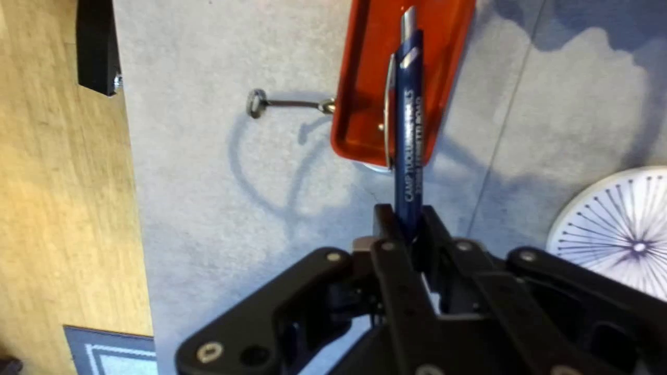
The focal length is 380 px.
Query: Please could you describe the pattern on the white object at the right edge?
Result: Dark lines radiating from the centre
Query: need distance the red toy cart at (365,154) to the dark blue pen at (408,125)
Answer in m.
Result: distance from the red toy cart at (365,154) to the dark blue pen at (408,125) is roughly 0.06 meters
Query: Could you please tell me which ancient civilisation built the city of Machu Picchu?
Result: Machu Picchu was built by the Inca civilisation.
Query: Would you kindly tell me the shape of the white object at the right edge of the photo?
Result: It appears to be round, though part of it is out of view.
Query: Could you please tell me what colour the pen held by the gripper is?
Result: The pen is dark blue.
